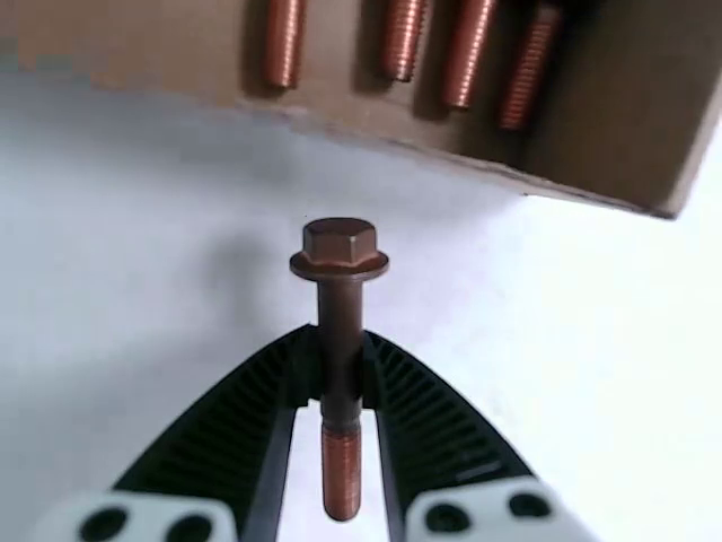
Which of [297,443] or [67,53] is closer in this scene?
[67,53]

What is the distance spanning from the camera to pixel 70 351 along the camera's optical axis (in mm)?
143

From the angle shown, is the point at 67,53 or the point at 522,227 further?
the point at 522,227

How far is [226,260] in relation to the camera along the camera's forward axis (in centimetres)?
14.4

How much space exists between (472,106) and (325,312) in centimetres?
7.3

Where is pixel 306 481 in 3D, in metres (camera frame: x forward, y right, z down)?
(0.163, -0.018, 0.067)

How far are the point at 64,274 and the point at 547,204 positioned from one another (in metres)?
0.140

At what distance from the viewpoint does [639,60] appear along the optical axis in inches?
4.36

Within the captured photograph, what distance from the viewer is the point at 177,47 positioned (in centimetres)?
12.9

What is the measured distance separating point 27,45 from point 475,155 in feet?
0.387

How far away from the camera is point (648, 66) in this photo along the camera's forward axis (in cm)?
10.8

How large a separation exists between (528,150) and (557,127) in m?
0.012

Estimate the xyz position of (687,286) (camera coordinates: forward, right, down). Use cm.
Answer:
(17.0, 10.8, 0.5)

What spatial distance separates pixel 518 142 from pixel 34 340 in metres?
0.146

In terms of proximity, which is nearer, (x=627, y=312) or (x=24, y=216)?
(x=24, y=216)

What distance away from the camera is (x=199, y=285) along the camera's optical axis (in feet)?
0.473

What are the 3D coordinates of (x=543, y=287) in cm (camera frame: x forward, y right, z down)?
(16.2, 5.7, 0.5)

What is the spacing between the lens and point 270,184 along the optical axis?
0.463 ft

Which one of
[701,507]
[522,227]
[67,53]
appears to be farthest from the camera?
[701,507]

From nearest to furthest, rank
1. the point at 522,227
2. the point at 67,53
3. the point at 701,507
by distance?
the point at 67,53 < the point at 522,227 < the point at 701,507

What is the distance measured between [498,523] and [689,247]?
0.138 meters

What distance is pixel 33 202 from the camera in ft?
0.435

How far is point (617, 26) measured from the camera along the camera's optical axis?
11.9cm
